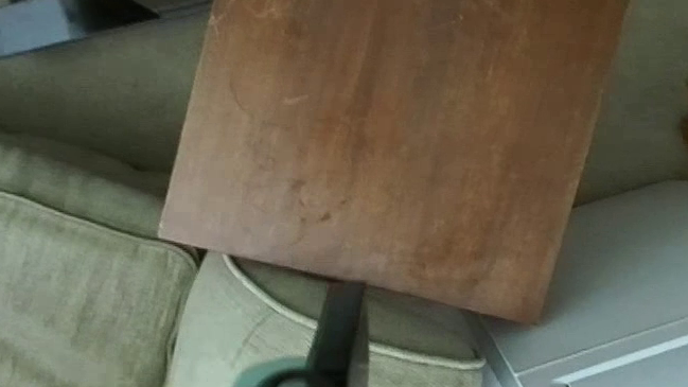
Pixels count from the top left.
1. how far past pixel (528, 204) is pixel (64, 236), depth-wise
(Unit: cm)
13.5
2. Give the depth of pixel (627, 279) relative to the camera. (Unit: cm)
89.7
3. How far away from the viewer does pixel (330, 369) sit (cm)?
12.6
